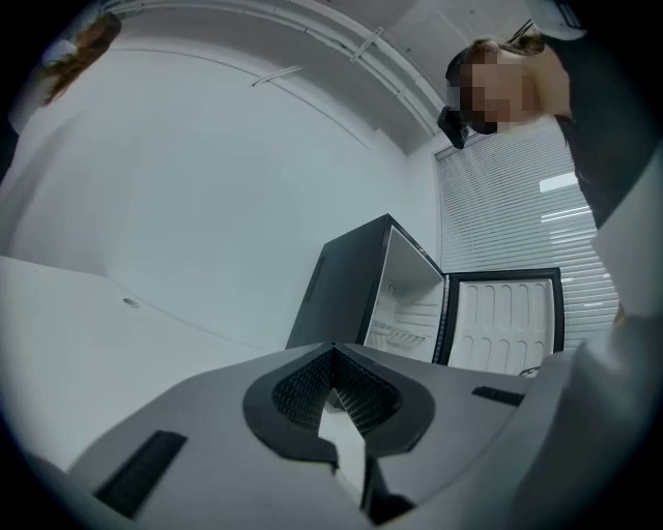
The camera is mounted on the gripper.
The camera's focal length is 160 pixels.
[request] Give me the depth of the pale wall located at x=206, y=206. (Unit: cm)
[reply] 46.0 centimetres.
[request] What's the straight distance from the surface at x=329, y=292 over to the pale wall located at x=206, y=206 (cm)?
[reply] 53.3 centimetres.
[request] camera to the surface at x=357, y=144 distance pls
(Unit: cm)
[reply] 93.3 centimetres.
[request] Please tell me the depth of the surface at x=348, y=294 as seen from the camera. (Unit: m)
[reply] 0.374 metres.
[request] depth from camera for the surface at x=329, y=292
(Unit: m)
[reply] 0.450 metres.
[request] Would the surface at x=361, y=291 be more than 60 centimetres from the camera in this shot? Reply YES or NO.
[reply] NO.
